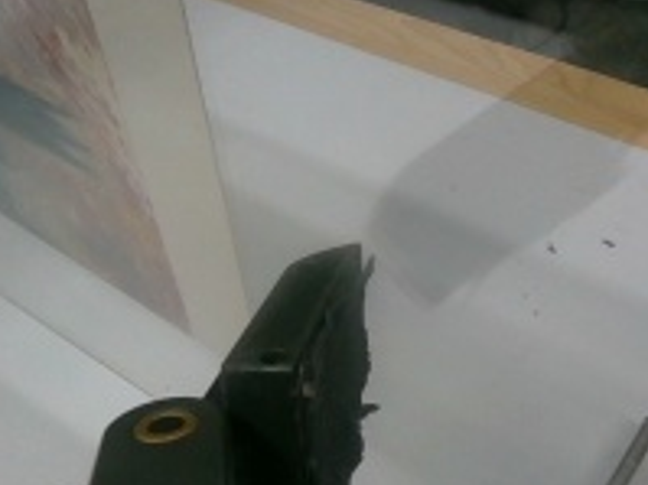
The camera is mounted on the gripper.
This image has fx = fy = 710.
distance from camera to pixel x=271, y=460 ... 7.8 centimeters.
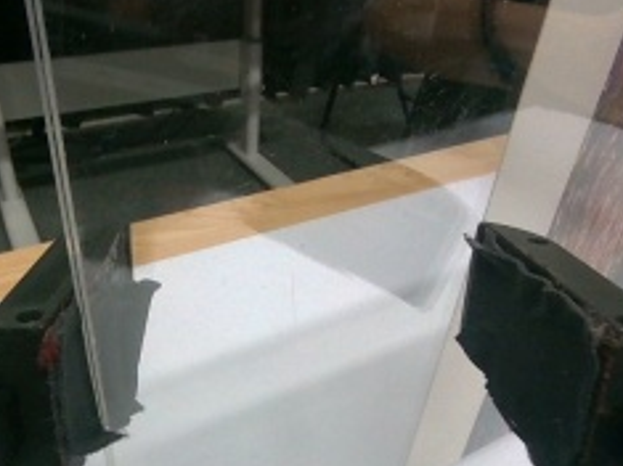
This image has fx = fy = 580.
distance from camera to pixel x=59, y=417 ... 7.1 centimeters.
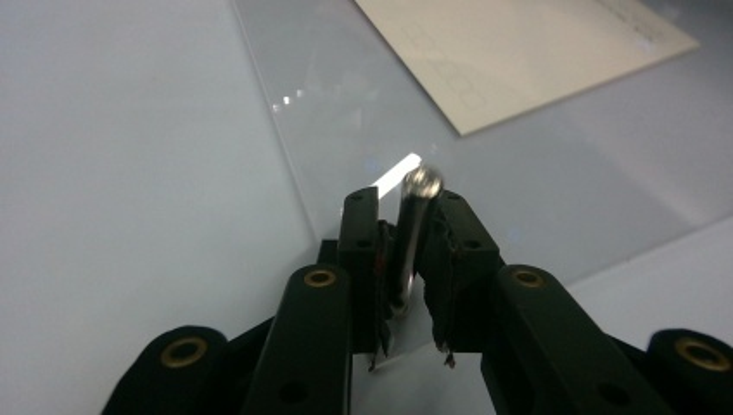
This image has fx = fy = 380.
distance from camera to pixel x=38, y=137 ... 15.1 centimeters.
